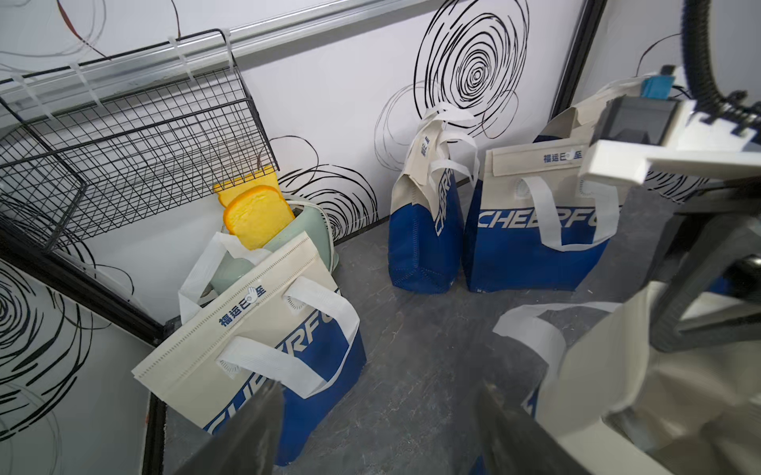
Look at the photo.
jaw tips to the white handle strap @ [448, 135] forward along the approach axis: 40.8 cm
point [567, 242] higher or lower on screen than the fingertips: higher
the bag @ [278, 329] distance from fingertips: 24.8 cm
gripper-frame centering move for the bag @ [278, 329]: 11.6 cm left, 13.8 cm down
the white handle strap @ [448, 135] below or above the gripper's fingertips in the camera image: above
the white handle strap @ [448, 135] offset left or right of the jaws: 11.7 cm right
